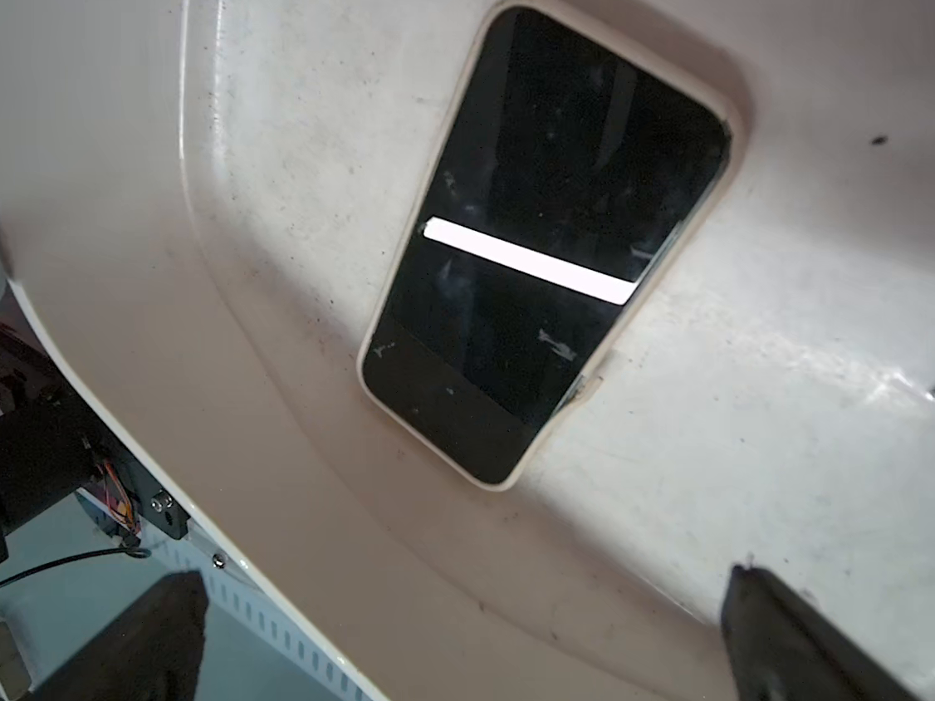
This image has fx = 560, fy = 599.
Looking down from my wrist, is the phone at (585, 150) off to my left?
nope
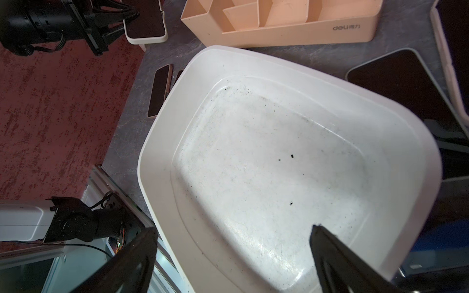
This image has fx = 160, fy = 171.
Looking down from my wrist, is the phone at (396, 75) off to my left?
nope
